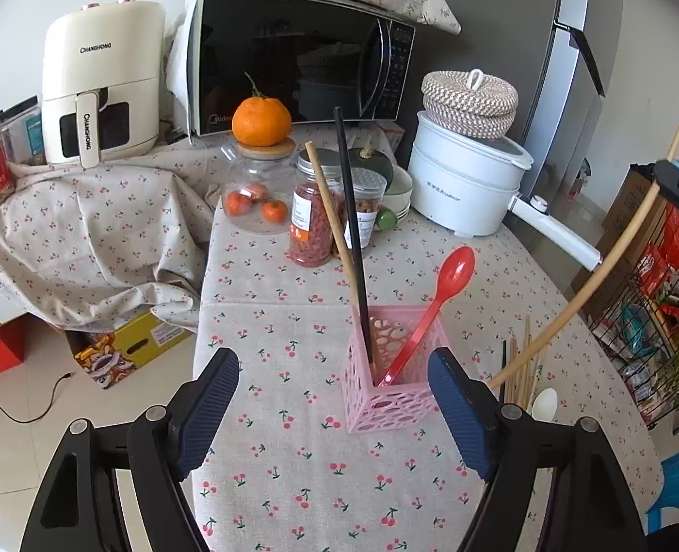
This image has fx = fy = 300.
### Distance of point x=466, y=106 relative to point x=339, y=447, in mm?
461 mm

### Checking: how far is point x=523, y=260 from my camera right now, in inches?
20.1 in

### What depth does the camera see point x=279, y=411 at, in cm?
25.5 cm

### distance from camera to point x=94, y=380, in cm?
43.9 cm

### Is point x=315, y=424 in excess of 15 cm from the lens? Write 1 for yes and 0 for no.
1

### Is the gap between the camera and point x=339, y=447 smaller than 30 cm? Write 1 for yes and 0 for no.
1

